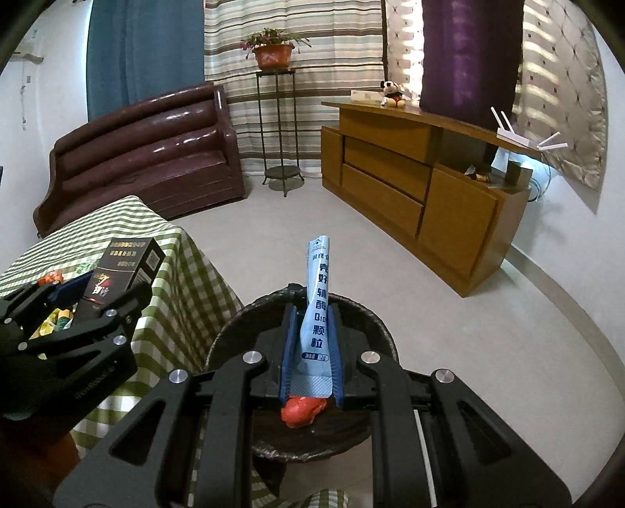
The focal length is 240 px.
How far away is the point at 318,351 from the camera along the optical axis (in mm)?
103

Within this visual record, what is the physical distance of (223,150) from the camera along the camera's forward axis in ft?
5.191

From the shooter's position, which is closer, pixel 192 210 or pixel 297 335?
pixel 297 335

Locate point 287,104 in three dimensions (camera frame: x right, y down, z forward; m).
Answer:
(-0.201, -1.154, 1.624)

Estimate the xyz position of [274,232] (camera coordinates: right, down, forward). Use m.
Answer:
(-0.225, -0.110, 1.374)

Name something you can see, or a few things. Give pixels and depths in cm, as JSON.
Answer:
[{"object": "blue sachet", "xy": [318, 312], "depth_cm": 11.2}, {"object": "black bin", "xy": [374, 332], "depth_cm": 27.2}]

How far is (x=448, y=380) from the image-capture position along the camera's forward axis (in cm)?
6.1

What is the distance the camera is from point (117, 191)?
126.2cm

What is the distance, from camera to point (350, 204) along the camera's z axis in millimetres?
1575

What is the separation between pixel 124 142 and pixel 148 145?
0.244 meters

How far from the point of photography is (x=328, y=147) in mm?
1545

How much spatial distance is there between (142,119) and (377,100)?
75.39 inches

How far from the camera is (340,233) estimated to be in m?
1.342

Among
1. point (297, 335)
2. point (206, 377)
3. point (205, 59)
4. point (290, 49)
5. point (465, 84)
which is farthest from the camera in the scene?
point (205, 59)

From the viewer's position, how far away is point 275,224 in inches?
57.12

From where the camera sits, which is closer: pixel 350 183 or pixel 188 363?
pixel 188 363

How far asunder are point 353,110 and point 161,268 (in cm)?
123.2

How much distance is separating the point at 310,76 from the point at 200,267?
6.135 feet
